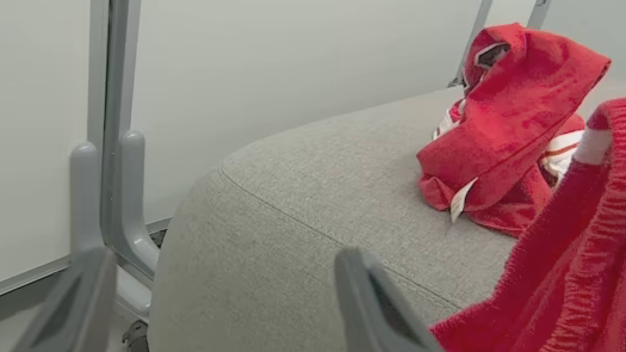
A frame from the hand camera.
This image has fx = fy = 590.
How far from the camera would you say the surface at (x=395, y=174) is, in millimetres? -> About 496 mm.
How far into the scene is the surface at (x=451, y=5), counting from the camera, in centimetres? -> 138.8 cm, roughly.
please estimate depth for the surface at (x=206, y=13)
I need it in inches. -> It's 31.3 in away.
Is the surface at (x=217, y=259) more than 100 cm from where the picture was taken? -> no
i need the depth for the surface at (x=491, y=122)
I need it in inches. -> I'd say 17.1 in.
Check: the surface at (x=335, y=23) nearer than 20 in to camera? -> no
